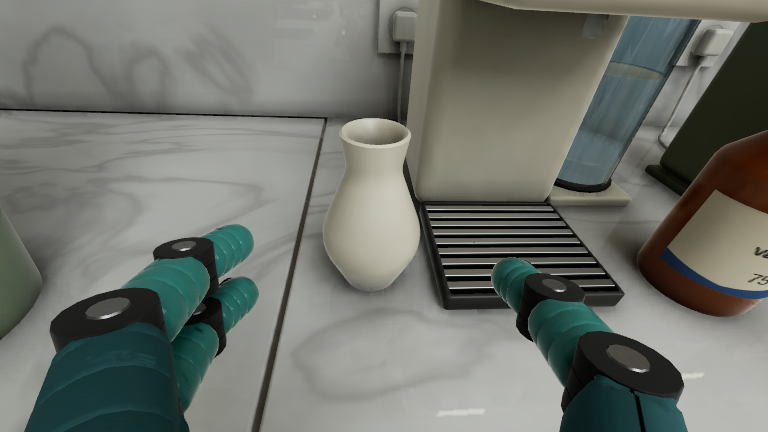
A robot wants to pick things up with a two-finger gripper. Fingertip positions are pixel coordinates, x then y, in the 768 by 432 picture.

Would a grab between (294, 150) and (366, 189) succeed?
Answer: No

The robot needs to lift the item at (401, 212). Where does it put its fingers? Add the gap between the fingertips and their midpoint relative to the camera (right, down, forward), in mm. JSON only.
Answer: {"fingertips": [[323, 177], [423, 181]], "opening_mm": 70, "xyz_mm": [-7, -26, 220]}

